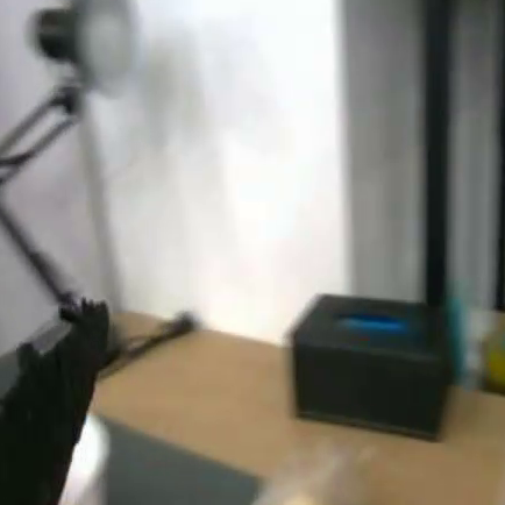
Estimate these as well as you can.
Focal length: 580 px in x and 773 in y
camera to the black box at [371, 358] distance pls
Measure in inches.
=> The black box at [371, 358] sits about 28.2 in away.
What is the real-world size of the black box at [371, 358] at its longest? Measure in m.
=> Roughly 0.204 m at its longest.
